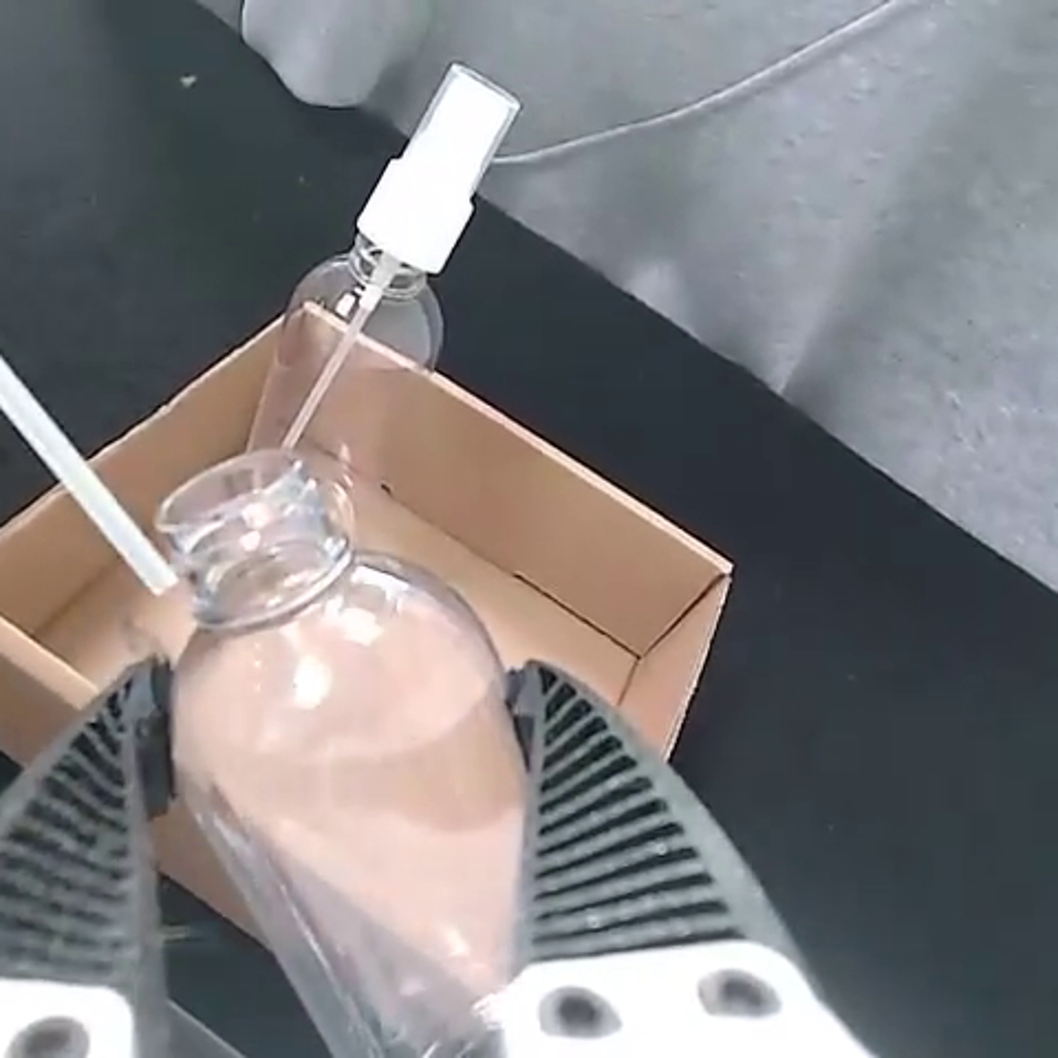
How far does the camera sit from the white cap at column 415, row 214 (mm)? 226
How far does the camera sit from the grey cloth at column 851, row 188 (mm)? 364
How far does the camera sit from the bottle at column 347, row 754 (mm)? 121
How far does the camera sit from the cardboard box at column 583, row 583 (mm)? 308
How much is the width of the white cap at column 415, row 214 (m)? 0.019
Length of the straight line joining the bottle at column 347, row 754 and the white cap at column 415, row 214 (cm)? 14.3
